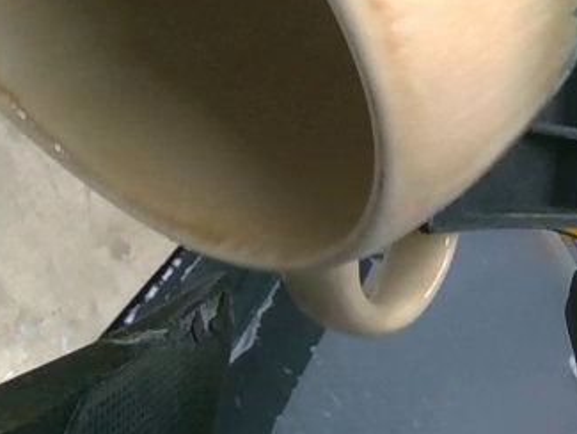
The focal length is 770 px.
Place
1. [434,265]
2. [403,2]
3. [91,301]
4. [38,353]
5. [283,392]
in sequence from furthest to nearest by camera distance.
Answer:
[283,392], [91,301], [38,353], [434,265], [403,2]

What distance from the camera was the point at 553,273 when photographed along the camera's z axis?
89.2 centimetres

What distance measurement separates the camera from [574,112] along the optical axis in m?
0.188

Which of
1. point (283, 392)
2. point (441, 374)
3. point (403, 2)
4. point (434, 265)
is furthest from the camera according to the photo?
point (441, 374)

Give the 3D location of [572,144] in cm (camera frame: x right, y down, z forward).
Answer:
(7.2, -1.8, 18.5)

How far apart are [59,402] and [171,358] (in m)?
0.031

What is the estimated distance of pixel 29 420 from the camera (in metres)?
0.088

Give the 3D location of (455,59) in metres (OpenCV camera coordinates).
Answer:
(0.018, -0.017, 0.079)

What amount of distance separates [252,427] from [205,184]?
35.2cm

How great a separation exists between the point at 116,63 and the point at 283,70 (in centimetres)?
2.8

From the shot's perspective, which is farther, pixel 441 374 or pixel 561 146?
pixel 441 374

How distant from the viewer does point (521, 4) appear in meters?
0.081

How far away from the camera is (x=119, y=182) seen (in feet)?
0.435

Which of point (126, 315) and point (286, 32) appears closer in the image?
point (286, 32)

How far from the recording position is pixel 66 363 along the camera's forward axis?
0.108 meters

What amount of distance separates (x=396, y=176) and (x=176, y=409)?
60mm

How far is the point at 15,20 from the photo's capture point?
131mm

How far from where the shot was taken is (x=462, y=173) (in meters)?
0.092

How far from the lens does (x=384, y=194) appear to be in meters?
0.089

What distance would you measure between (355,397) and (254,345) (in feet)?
0.328

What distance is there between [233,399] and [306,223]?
355 millimetres

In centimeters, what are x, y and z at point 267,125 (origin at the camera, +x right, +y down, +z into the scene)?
(-0.3, -1.6, 13.3)

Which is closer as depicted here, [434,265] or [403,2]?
[403,2]
